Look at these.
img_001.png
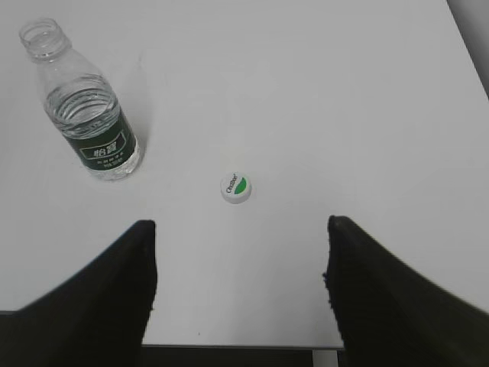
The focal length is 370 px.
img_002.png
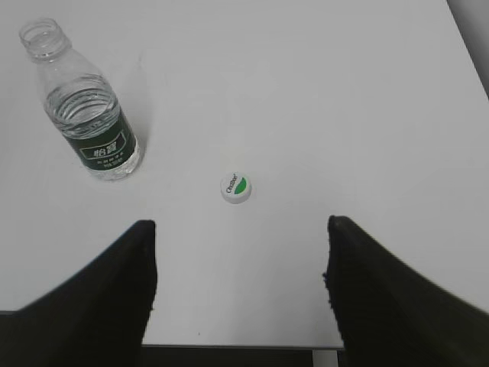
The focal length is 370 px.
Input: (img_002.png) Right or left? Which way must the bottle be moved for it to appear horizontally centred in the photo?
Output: right
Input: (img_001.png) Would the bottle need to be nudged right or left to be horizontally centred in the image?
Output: right
